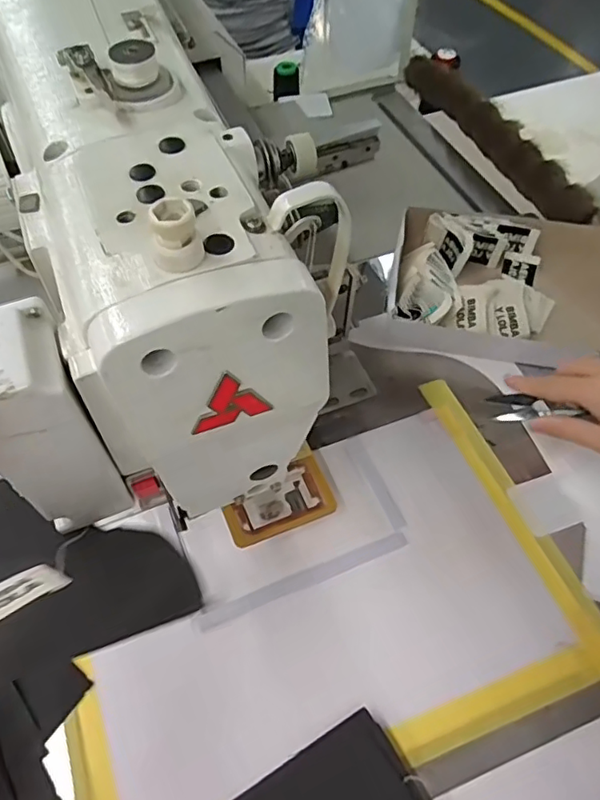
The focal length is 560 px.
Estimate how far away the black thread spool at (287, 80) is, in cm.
84.5
